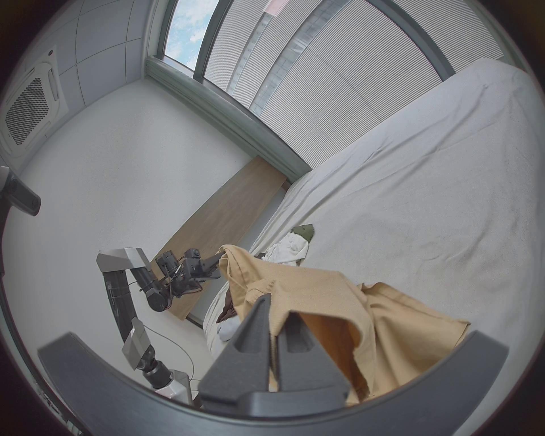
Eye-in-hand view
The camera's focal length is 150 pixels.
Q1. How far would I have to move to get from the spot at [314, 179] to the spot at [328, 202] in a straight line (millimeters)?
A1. ~446 millimeters

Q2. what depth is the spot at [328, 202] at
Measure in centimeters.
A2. ~60.8 centimeters

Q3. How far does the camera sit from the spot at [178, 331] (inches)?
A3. ~29.0 inches

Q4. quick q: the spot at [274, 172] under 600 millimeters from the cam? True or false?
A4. false

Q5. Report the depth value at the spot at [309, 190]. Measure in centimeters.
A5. ~91.1 centimeters

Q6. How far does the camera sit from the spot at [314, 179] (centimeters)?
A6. ~100.0 centimeters

